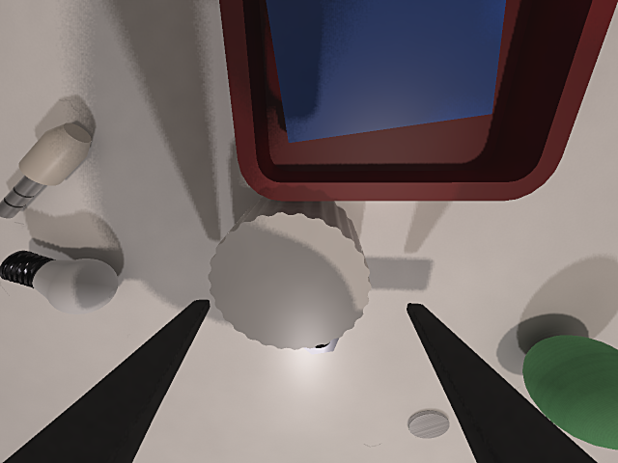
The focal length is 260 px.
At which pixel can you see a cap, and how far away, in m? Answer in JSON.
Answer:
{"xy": [291, 274], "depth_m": 0.086}

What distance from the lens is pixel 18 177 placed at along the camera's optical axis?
0.110m

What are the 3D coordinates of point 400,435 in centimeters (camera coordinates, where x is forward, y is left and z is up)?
(16.7, -6.0, -13.3)

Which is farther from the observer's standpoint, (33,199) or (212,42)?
(33,199)

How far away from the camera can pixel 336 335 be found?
0.314 feet

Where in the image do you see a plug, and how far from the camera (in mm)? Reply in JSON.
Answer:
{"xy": [46, 165], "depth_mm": 95}

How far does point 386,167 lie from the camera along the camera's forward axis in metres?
0.099

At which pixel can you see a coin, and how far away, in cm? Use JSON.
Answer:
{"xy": [428, 424], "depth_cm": 15.9}

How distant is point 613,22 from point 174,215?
171 mm

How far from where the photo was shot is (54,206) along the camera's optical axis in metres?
0.114

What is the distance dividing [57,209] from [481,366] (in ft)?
0.580

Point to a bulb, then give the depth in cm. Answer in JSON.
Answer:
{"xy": [63, 280], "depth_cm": 10.4}

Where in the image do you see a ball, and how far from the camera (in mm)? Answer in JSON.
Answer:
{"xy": [575, 386], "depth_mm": 103}

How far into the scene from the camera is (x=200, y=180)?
107 millimetres

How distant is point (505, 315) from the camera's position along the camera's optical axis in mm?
127

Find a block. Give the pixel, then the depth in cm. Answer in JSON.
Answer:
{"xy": [383, 63], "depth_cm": 6.4}

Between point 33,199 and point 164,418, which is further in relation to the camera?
point 164,418

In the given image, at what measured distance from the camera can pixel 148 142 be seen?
0.335 feet

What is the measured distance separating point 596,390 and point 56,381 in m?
0.278

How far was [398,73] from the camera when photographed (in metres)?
0.065

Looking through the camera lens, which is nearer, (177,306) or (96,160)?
(96,160)

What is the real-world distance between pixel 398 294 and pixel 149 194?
12.3 centimetres

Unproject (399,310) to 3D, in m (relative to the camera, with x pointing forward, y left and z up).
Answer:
(0.129, -0.045, -0.039)
